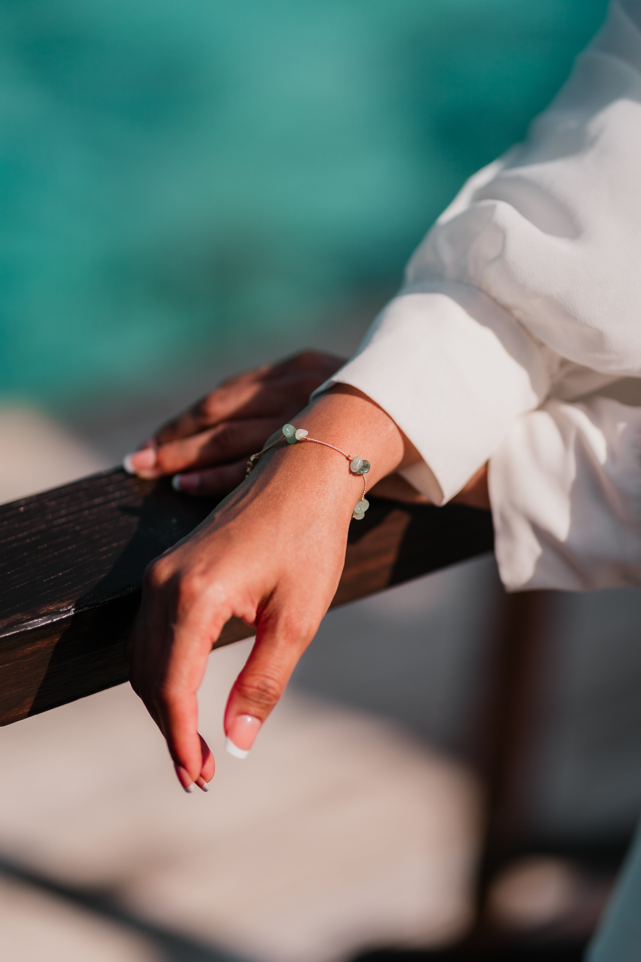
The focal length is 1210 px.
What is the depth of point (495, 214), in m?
0.659
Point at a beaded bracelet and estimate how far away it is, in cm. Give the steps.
Pixel: (304, 436)
Edges: (273, 441), (366, 485)
Apparent span = √((366 - 273)² + (485 - 441)²) = 103 px
Actual span ≈ 5.2 cm
Distance = focal length × actual span / apparent span = 1210 × 5.2 / 103 = 61.1 cm
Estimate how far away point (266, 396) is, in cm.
74.3
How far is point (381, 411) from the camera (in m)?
0.641
